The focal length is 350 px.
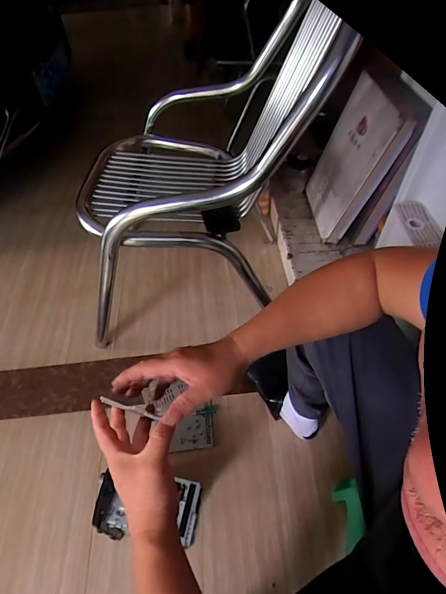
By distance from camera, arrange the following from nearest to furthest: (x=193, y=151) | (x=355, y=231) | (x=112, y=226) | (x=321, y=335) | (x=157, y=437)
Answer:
(x=157, y=437), (x=321, y=335), (x=112, y=226), (x=193, y=151), (x=355, y=231)

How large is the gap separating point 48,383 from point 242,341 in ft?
2.681

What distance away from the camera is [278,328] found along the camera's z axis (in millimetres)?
446

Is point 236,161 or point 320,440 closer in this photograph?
point 320,440

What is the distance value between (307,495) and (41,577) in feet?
2.001

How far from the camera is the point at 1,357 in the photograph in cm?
110.7

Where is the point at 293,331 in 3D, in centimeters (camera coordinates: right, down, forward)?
(9.2, 4.5, 45.2)

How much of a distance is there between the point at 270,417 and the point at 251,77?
947 mm

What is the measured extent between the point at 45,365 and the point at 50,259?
1.255 feet

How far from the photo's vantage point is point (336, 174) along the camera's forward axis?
1219 mm

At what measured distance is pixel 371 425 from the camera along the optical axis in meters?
0.504

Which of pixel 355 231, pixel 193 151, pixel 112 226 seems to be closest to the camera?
pixel 112 226

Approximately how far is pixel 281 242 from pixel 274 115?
461 mm

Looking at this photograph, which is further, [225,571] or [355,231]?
[355,231]

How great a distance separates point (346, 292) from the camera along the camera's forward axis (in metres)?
0.447

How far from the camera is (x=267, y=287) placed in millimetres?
1250

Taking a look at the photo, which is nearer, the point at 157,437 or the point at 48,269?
the point at 157,437

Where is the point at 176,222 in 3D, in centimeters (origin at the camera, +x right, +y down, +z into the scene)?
(-11.1, -17.9, 82.3)

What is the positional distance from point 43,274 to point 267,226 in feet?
2.823

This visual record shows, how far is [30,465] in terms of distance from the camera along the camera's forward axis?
883 mm

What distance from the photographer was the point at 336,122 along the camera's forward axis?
50.69 inches

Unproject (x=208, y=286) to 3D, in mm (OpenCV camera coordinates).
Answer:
(-51, -38, 1241)

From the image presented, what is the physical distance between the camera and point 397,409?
49.9 centimetres
